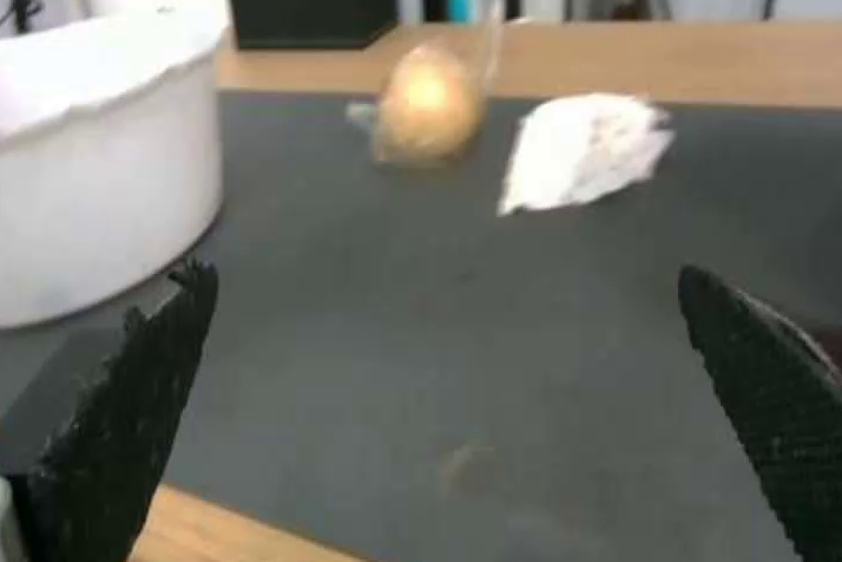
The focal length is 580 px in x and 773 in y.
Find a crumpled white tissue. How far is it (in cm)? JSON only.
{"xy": [586, 146], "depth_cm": 40.1}
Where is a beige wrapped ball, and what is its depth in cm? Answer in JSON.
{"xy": [427, 100], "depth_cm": 42.5}
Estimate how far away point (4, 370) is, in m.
0.318
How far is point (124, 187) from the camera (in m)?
0.322
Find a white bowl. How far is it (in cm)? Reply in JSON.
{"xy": [43, 164], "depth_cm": 29.1}
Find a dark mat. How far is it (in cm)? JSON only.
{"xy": [433, 331], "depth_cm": 29.7}
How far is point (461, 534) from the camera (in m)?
0.211
